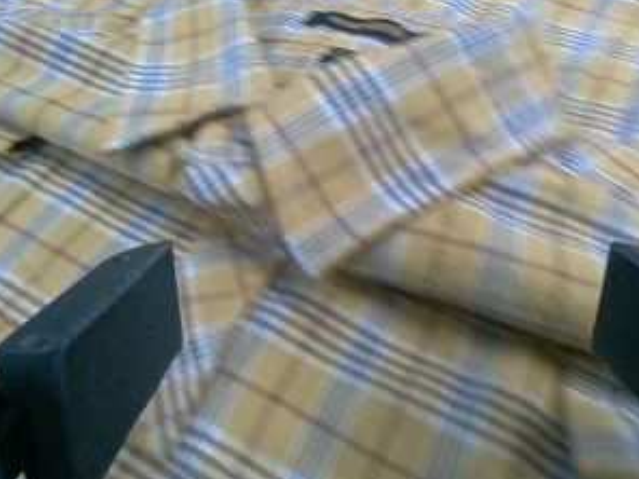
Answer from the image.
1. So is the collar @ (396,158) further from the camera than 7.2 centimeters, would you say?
Yes
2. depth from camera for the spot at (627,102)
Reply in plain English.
Maybe 17.7 centimeters.
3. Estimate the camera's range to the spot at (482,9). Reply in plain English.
22.4 centimeters, roughly.
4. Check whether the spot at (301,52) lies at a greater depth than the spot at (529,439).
Yes
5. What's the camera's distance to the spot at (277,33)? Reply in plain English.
Roughly 20.5 centimeters from the viewpoint.
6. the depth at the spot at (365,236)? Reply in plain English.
The depth is 14.1 centimeters.
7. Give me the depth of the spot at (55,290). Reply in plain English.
Approximately 15.8 centimeters.
